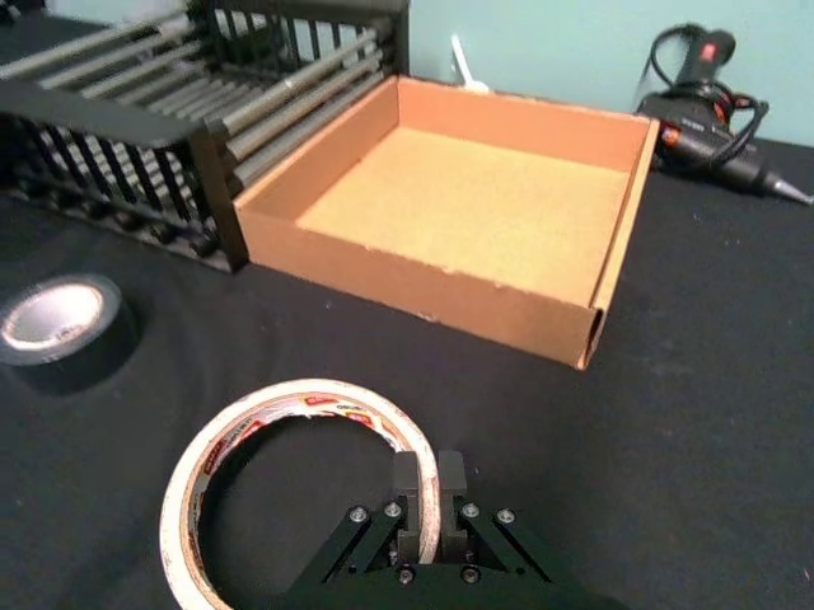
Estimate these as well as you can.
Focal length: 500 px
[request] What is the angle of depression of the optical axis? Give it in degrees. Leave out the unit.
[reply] 44
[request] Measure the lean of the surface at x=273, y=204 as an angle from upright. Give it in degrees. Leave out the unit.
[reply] 1
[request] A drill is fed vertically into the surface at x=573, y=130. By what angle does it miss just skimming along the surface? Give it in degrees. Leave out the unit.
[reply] 3
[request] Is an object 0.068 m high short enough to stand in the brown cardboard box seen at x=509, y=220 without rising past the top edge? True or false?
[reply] False.
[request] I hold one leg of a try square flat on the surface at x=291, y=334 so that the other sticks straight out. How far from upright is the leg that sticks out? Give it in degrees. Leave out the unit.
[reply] 0
